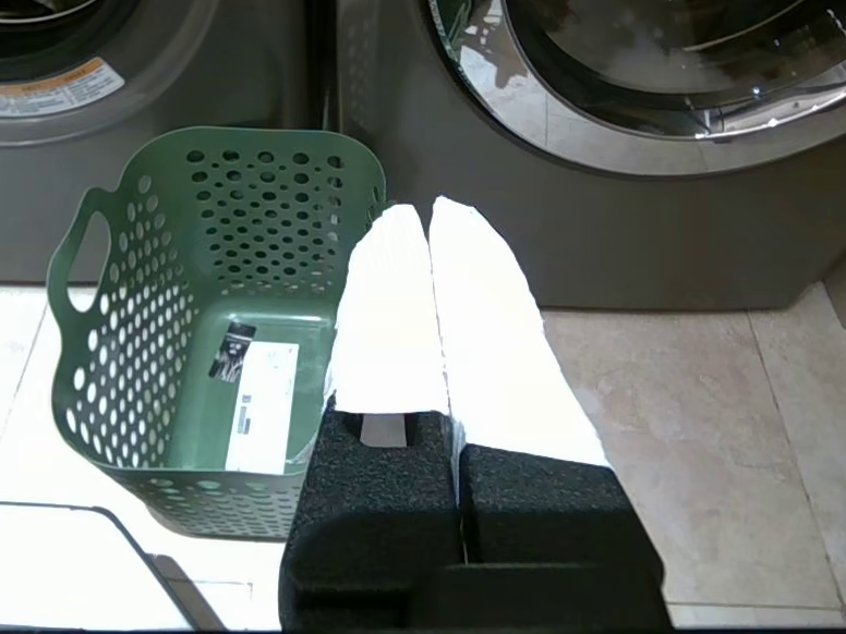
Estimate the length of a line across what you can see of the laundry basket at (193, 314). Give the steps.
Actual span: about 39.8 cm
Endpoints: (139, 497), (250, 129)
Span in the image = sqrt((250 - 139)^2 + (497 - 129)^2) = 384 px
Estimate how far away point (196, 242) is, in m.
0.90
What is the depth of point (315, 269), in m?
0.94
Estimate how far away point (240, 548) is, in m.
0.80
